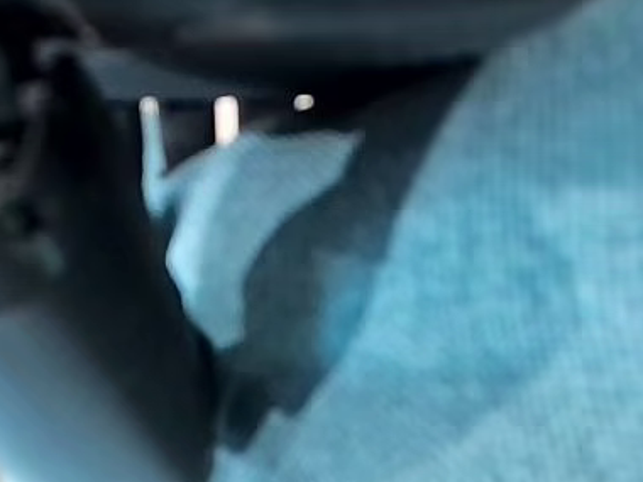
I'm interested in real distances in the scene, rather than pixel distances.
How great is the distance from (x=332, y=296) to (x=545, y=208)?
0.114ft

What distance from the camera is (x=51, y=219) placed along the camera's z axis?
0.06 m

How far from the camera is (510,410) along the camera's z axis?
0.08 m

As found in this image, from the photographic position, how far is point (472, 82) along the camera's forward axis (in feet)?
0.27

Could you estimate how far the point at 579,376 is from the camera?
0.08 m

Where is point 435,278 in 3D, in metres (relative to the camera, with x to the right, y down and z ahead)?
(0.017, 0.006, 0.083)

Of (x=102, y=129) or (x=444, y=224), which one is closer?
(x=102, y=129)

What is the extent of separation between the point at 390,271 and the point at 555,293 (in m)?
0.02

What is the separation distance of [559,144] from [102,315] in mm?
69

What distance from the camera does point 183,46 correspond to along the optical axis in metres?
0.06

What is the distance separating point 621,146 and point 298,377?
0.197 ft

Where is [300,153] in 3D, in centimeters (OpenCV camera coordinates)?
(-0.4, -1.6, 8.9)

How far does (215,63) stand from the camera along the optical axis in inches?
2.56

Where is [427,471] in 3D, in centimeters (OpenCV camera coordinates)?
(1.5, 3.5, 8.4)

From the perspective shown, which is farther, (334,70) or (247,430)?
(247,430)

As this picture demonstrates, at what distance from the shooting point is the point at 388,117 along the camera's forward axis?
84 mm

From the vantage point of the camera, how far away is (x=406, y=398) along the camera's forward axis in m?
0.09

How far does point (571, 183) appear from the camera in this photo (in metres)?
0.08

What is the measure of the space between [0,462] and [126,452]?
0.02 meters

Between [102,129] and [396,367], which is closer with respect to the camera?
[102,129]

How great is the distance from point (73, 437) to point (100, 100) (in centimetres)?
4.8
